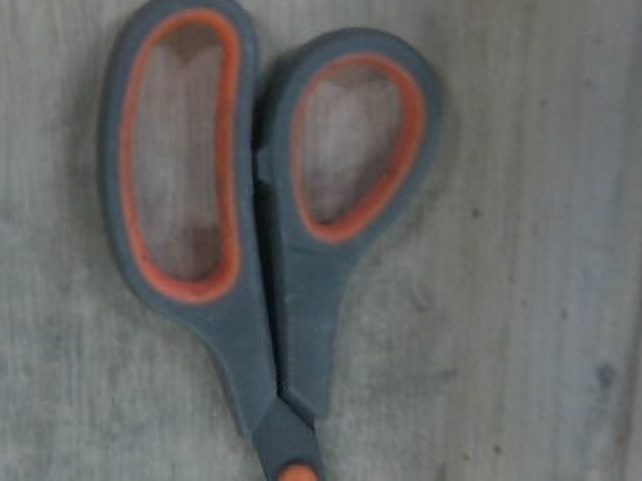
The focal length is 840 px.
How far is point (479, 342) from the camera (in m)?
0.21
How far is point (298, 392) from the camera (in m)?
0.20
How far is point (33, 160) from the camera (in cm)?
18.7
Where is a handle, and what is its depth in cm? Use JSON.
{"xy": [220, 304], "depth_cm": 19.2}
